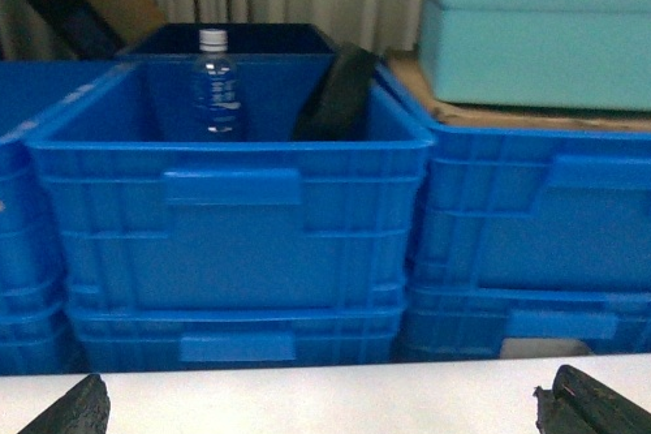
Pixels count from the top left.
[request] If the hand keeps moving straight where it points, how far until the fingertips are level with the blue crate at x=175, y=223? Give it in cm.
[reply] 31.2
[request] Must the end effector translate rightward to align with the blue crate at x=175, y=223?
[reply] nope
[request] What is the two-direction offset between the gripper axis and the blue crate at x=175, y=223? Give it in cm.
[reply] left by 9.4, down by 11.0
